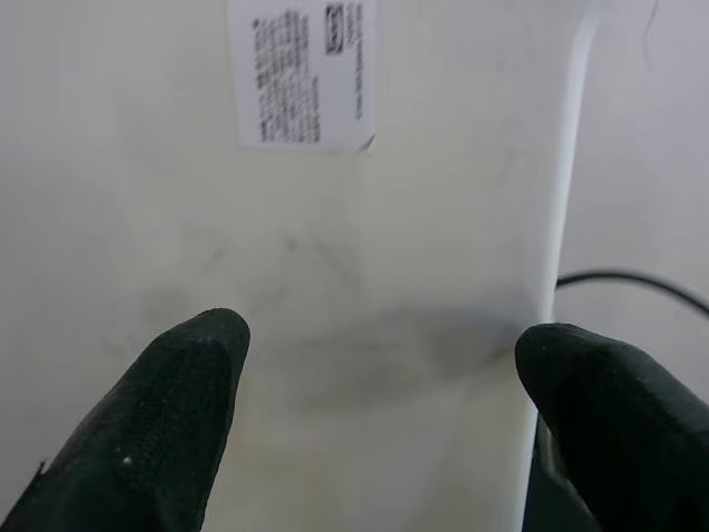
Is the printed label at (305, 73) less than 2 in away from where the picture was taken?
no
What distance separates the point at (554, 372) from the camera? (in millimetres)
85 mm
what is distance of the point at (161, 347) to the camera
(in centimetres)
7.5 cm
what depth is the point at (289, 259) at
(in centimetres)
11.9 cm
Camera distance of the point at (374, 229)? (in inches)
4.5 in
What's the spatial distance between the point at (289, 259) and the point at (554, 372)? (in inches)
2.7 in
